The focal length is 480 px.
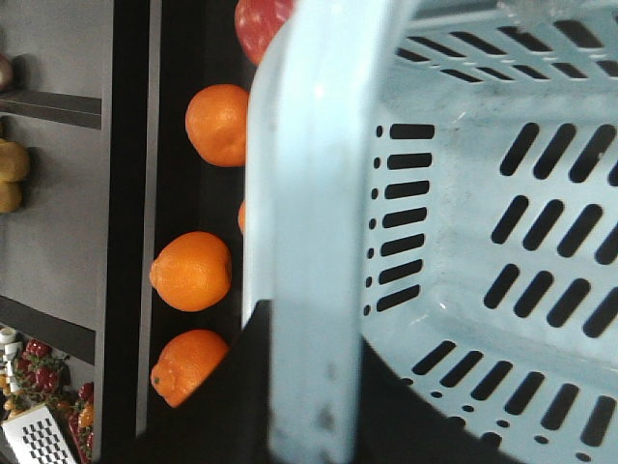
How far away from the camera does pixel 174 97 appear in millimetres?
581

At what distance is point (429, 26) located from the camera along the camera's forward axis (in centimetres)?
18.0

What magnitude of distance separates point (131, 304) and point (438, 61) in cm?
58.8

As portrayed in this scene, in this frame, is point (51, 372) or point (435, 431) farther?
point (51, 372)

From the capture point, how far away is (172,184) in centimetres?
59.6

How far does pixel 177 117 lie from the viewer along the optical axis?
0.589m

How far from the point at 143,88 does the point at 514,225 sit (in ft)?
1.776

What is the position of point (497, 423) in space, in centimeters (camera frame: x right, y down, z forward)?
(9.8, 10.4, 23.5)

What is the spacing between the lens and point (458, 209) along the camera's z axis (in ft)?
0.960

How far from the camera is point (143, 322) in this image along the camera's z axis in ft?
1.985

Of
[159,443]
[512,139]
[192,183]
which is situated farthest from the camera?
[192,183]

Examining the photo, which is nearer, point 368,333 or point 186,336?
point 368,333

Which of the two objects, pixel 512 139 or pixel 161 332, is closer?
pixel 512 139

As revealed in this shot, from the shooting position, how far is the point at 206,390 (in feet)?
0.246

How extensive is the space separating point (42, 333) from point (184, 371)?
45.0 centimetres

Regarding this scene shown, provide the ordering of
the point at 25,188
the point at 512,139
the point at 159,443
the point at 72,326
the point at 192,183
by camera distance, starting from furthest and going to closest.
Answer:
the point at 25,188 → the point at 72,326 → the point at 192,183 → the point at 512,139 → the point at 159,443

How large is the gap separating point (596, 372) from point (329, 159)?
25.6 centimetres

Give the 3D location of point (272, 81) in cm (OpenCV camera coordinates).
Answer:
(-0.9, -4.5, 16.4)

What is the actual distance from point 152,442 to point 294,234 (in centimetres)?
3.4

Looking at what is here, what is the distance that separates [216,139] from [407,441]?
0.458 meters

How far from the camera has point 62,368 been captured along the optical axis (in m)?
0.880

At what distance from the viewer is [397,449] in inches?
2.40

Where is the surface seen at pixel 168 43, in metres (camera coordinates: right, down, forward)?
(-0.152, -0.199, 0.567)
